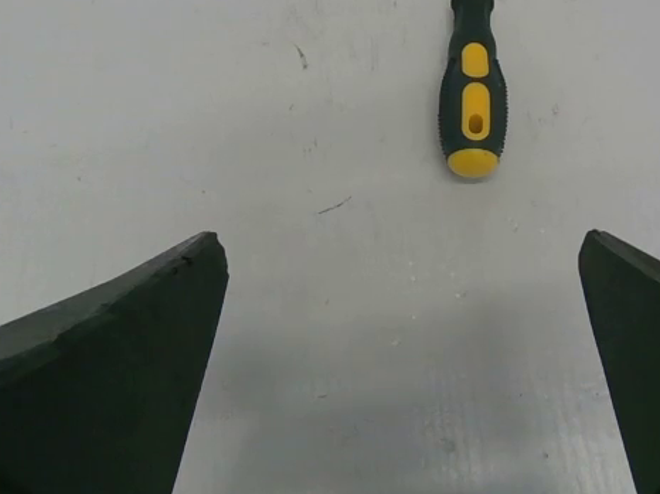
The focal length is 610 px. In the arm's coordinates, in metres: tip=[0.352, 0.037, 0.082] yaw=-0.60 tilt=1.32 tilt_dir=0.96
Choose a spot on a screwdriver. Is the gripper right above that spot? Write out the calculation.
Screwdriver: at (473, 105)
Spot straight below the gripper: (406, 308)
Error right in the picture ~ 0.025 m
Error up in the picture ~ 0.067 m
Picture right, in the arm's axes = (cos(yaw), sin(yaw)) = (cos(-0.60), sin(-0.60)) = (0.825, -0.565)
Picture up, in the arm's axes = (-sin(yaw), cos(yaw)) = (0.565, 0.825)
Move = error right * picture right + error up * picture up = 0.025 * (0.825, -0.565) + 0.067 * (0.565, 0.825) = (0.058, 0.041) m
New position = tip + move = (0.352, 0.037) + (0.058, 0.041) = (0.410, 0.078) m
Distance to move = sqrt(0.058**2 + 0.041**2) = 0.071 m
Lined up (within 0.02 m)? 0.071 >= 0.02, so no
